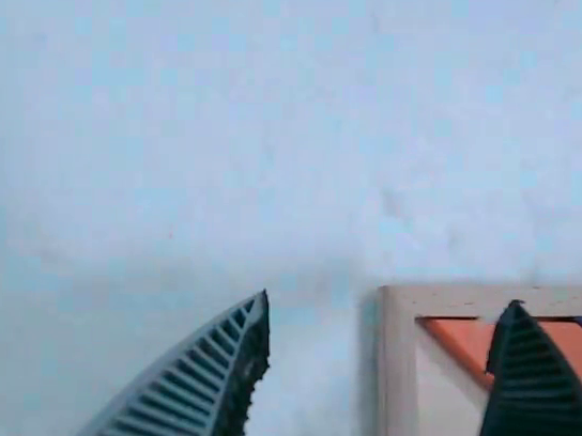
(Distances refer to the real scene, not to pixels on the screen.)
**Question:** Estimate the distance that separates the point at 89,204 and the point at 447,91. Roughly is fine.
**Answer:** 0.13 meters.

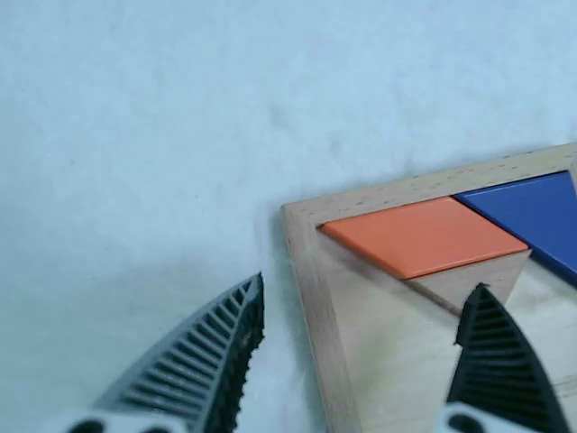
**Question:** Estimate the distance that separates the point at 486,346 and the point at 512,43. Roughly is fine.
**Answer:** 0.14 meters.

